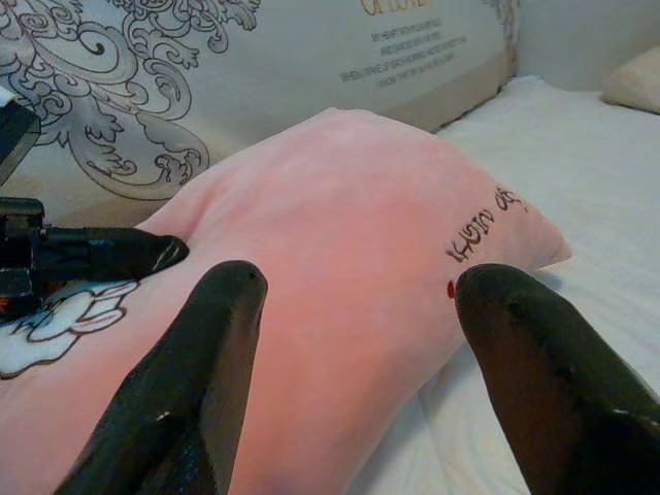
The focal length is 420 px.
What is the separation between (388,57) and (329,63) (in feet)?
0.429

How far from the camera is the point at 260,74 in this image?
1.463ft

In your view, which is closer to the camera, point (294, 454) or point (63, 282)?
point (294, 454)

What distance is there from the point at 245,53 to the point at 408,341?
13.90 inches

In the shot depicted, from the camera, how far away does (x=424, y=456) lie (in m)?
0.240

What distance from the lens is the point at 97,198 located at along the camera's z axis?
34.0 cm

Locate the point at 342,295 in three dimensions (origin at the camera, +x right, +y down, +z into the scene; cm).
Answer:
(0.8, 2.6, 21.6)

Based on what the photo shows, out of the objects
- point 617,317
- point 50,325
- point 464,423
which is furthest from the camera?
point 617,317

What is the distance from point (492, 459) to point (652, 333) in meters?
0.173

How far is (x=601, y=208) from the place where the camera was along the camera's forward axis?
18.87 inches

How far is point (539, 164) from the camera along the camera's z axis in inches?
23.58

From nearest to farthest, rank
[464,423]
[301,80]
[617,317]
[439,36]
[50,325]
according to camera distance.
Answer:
[50,325] < [464,423] < [617,317] < [301,80] < [439,36]

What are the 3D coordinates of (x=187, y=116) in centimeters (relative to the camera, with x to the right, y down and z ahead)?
(-12.9, -12.0, 38.9)

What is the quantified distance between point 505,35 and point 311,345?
102.6 cm

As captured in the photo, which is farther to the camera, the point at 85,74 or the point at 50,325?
the point at 85,74

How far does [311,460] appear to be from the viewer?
18.2 cm

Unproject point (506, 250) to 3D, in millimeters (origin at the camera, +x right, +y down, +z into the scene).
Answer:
(123, 3, 286)

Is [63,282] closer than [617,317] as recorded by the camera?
Yes

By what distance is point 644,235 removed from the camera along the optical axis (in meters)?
0.425

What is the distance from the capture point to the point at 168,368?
0.208 feet

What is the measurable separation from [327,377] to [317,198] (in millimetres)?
115

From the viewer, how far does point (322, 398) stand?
190mm

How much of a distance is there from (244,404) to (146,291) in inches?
6.00
